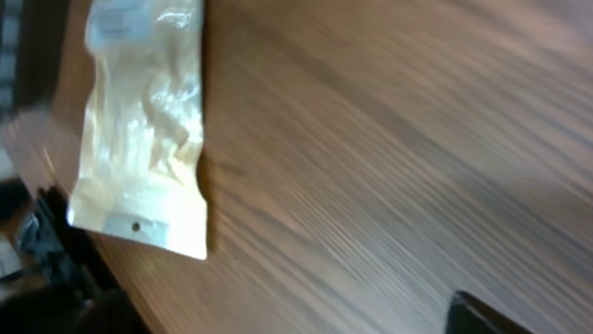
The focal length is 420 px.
how far is the spot at pixel (36, 86) from the spot at pixel (283, 63) in real life
(Unit: inches) Round it. Number only.
=> 13
how far is the spot at pixel (73, 330) from the spot at pixel (291, 130) in real life
(Unit: inches) Round it. Number only.
=> 8
how far is the spot at pixel (216, 30) from the spot at pixel (449, 12) in real life
(Unit: inches) Round it. Number only.
=> 6
Depth check: is the spot at pixel (74, 24) in front of the spot at pixel (291, 130) from the camera's point of view? (yes/no)
=> no
